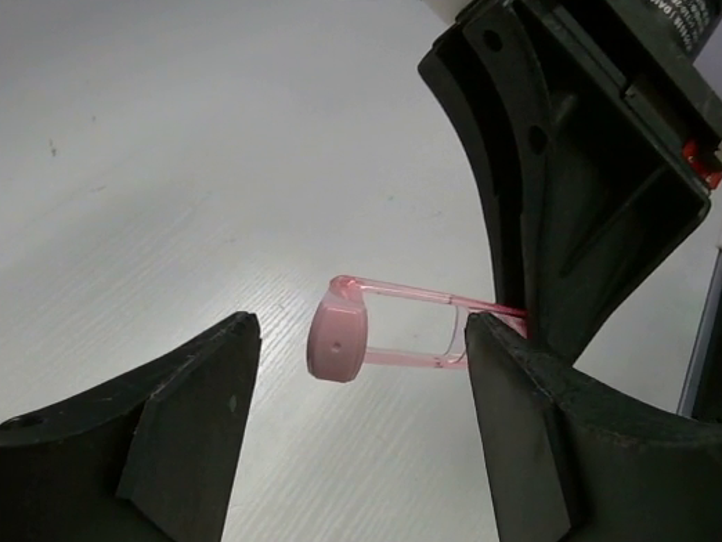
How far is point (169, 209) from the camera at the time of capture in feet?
1.347

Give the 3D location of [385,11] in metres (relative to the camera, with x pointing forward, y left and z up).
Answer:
(0.625, -0.028, 0.303)

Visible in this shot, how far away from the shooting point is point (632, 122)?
164mm

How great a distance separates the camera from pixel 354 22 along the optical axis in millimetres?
600

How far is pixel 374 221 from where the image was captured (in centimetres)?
44.5

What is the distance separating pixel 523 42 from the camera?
0.510 ft

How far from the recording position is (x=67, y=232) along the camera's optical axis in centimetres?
38.3

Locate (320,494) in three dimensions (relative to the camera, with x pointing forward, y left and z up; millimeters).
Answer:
(320, 24, -131)

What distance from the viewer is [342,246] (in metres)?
0.424

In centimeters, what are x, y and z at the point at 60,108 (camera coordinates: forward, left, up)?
(44.5, 24.5, 13.3)

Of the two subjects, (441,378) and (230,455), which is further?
(441,378)

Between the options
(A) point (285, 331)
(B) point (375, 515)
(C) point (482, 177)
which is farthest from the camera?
(A) point (285, 331)

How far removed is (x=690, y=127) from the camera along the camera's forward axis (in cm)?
17.1

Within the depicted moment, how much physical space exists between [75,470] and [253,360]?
0.276 feet

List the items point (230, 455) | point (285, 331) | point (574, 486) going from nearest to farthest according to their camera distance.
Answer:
point (574, 486) < point (230, 455) < point (285, 331)

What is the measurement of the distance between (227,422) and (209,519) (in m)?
0.021

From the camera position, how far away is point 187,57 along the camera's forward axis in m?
0.510

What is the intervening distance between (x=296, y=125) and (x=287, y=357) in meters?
0.228

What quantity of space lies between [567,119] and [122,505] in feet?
0.517

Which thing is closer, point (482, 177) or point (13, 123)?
point (482, 177)

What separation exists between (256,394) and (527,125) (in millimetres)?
247

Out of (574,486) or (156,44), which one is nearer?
(574,486)

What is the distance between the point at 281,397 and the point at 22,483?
0.975ft
